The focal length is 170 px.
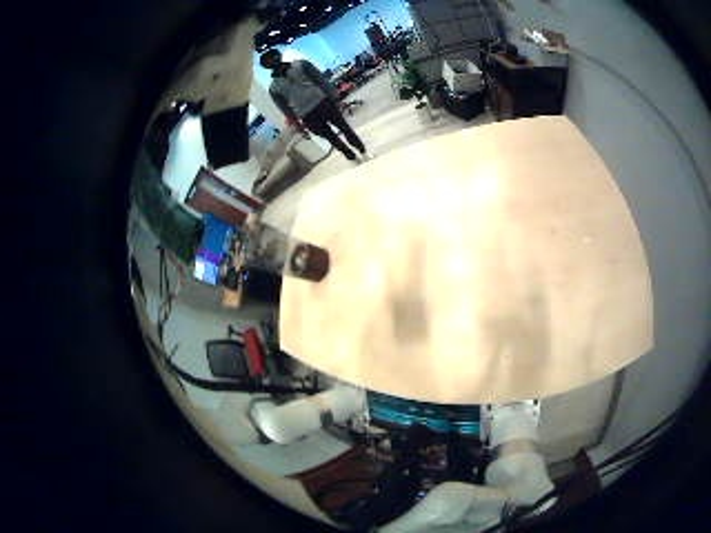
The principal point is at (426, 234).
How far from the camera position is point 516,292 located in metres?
0.298

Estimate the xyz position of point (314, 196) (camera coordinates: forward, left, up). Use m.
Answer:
(0.686, 0.532, 0.181)

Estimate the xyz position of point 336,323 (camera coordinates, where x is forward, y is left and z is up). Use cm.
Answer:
(41.1, 26.1, -25.7)

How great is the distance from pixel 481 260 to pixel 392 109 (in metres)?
2.843

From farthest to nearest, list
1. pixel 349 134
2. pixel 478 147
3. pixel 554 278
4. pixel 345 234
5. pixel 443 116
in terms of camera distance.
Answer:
pixel 443 116, pixel 349 134, pixel 345 234, pixel 478 147, pixel 554 278

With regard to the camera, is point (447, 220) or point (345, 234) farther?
point (345, 234)

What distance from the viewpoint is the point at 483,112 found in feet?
5.081

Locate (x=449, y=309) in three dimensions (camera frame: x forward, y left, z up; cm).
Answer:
(33.1, -4.9, -15.8)

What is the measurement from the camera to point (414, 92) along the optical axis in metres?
1.380

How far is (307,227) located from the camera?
620mm

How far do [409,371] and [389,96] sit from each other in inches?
145.52

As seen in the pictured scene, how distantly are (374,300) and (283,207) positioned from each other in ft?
10.658

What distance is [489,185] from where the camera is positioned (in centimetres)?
40.1

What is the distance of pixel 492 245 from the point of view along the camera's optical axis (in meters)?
0.349

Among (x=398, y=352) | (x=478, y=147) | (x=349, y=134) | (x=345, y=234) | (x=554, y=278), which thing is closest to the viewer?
(x=554, y=278)

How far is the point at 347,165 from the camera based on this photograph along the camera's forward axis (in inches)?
79.14

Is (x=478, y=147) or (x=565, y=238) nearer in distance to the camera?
(x=565, y=238)

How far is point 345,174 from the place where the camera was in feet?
2.120

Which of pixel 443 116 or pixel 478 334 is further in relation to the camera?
pixel 443 116

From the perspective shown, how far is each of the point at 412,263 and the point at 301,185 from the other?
3.081 m

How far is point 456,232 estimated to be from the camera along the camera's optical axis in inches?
15.30

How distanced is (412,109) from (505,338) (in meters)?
2.665

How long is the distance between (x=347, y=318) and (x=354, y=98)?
4.847 metres
